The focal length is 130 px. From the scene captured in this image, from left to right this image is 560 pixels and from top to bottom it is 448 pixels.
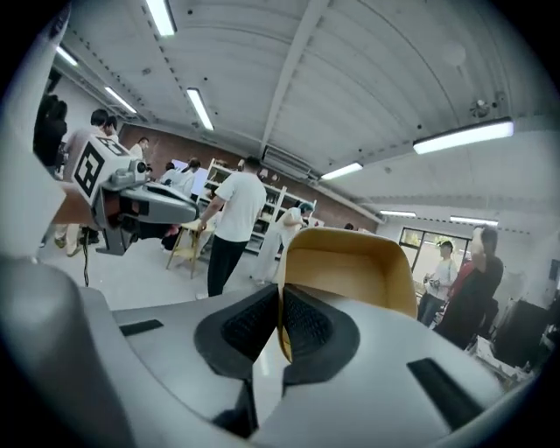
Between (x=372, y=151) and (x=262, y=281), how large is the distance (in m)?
3.168

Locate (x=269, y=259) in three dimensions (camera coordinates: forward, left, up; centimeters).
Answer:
(210.1, 19.1, -62.7)

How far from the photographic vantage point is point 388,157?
70.66 inches

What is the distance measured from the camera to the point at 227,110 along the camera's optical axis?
230.8 cm

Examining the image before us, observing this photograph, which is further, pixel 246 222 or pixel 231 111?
pixel 231 111

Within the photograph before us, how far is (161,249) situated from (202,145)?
3568 mm

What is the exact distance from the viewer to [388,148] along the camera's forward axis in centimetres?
176.7

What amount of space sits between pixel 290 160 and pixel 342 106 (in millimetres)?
2130

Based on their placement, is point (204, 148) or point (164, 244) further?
point (204, 148)

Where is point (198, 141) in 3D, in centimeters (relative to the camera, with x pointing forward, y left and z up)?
(366.7, 282.7, 269.7)

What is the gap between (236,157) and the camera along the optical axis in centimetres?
400.7

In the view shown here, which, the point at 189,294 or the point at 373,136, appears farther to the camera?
the point at 373,136

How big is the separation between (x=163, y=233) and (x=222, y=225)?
1.057 meters

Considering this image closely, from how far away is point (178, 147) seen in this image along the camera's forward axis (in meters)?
3.506

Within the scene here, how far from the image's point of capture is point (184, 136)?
351.7 centimetres

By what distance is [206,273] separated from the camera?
1927mm

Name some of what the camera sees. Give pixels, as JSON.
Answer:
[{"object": "container", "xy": [350, 268]}]

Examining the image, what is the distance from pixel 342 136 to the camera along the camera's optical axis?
2.093 metres
